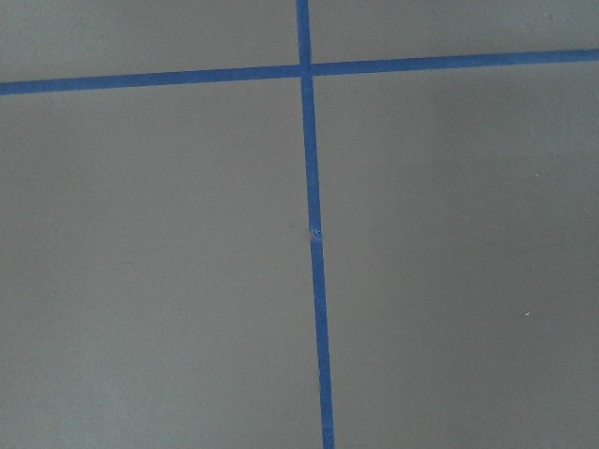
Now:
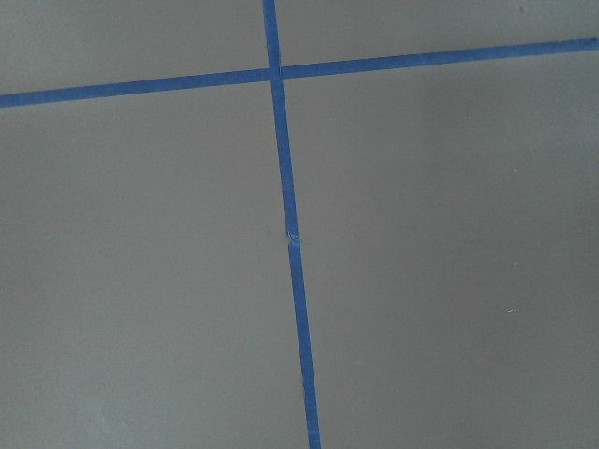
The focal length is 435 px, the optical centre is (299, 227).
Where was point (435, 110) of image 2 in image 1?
[461, 113]
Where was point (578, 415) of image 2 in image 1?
[589, 420]
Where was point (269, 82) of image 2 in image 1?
[298, 79]
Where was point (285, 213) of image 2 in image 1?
[309, 208]
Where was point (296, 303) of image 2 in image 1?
[315, 297]
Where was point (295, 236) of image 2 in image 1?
[318, 231]
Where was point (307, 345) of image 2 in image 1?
[325, 339]
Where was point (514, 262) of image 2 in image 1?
[532, 265]
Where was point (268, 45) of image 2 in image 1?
[299, 42]
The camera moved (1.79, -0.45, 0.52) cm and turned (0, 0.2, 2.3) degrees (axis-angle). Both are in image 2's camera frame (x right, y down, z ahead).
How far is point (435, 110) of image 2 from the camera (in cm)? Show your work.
Match in image 1: (461, 113)
Lens distortion: small
Corrected for the turn = (461, 113) rotated by (0, -0.2, -2.3) degrees = (455, 107)
Shift in x = 455 − 435 = 20 px
Pixels from centre = 455 − 299 = 156 px
Depth = (focal length × move right − pixels from centre × move ahead) / shift = (435 × 1.79 − 156 × 0.52) / 20 = (778.65 − 81.12) / 20 = 697.53 / 20 = 34.9 cm
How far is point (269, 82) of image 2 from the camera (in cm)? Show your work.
Match in image 1: (298, 79)
Lens distortion: small
Corrected for the turn = (298, 79) rotated by (0, -0.2, -2.3) degrees = (291, 79)
Shift in x = 291 − 269 = 22 px
Pixels from centre = 291 − 299 = -8 px
Depth = (focal length × move right − pixels from centre × move ahead) / shift = (435 × 1.79 − (-8) × 0.52) / 22 = (778.65 − (-4.16)) / 22 = 782.81 / 22 = 35.6 cm
